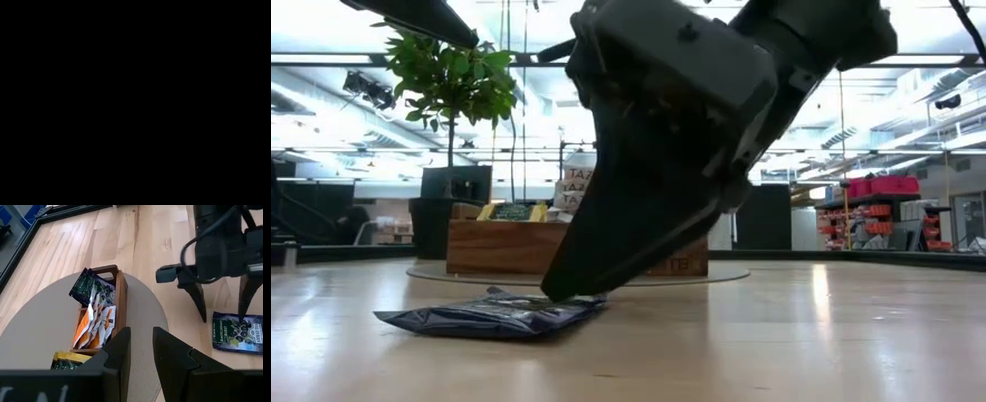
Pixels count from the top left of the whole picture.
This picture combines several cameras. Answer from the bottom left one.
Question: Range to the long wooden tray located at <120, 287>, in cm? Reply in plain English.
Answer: The z-distance from the camera to the long wooden tray located at <120, 287> is 33.0 cm.

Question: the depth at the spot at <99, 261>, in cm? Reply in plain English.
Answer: Seen from the camera, the spot at <99, 261> lies at a depth of 45.6 cm.

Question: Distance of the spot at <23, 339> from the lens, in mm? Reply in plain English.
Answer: The spot at <23, 339> is at a depth of 375 mm.

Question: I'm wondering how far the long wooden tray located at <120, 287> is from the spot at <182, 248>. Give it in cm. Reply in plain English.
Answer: In the real scene, the spot at <182, 248> and the long wooden tray located at <120, 287> are separated by 18.4 cm, point to point.

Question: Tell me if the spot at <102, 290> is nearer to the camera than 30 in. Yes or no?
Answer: Yes

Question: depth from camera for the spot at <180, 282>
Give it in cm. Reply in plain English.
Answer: Seen from the camera, the spot at <180, 282> lies at a depth of 27.0 cm.

